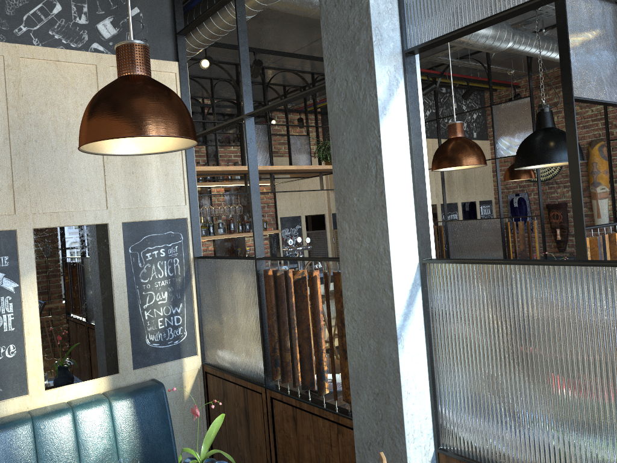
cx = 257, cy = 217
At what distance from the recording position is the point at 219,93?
694 cm

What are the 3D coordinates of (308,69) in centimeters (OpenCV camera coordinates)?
(58, -173, 617)

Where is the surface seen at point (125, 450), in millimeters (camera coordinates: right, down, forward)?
(-615, 1078, 2465)

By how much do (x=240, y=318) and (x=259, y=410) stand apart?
44cm

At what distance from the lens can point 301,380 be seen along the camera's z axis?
2225 mm

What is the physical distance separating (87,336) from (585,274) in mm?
2164

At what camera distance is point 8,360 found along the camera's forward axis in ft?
7.96

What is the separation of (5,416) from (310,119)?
21.5ft

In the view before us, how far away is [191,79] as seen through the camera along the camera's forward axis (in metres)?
6.22

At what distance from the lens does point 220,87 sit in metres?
6.64

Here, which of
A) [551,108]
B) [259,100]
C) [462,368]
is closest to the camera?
[462,368]

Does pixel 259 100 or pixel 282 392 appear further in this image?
pixel 259 100

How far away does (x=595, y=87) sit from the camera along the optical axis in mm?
2850

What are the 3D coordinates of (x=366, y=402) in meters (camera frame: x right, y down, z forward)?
(0.36, 0.60, 1.73)

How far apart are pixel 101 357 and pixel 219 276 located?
0.71m

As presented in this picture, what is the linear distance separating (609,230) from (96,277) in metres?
6.52

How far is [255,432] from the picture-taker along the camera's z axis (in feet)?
8.40

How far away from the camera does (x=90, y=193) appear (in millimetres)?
2677

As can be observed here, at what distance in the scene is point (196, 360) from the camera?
295 centimetres

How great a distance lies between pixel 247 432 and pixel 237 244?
4744 mm

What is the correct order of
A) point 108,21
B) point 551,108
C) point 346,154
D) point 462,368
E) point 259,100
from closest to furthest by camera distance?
1. point 462,368
2. point 346,154
3. point 108,21
4. point 551,108
5. point 259,100

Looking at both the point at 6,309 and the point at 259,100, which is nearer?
the point at 6,309

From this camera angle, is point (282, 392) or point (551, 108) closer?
point (282, 392)
